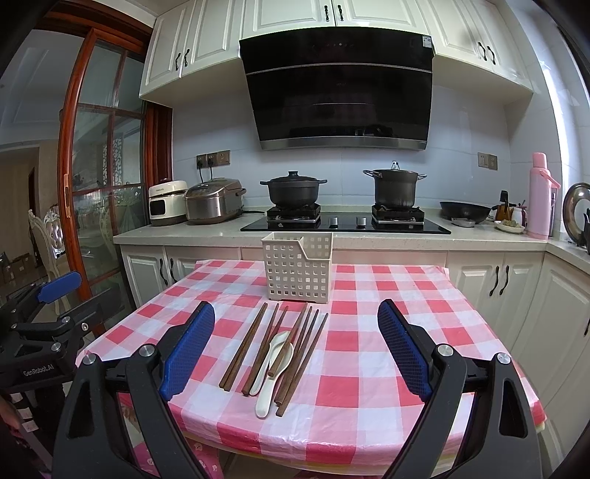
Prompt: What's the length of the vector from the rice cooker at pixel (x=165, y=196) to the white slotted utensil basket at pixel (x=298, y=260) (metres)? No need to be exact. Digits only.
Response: 0.96

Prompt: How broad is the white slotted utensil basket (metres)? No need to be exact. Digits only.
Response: 0.14

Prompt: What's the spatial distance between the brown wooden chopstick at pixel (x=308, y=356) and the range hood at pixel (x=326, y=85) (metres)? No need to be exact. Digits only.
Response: 1.07

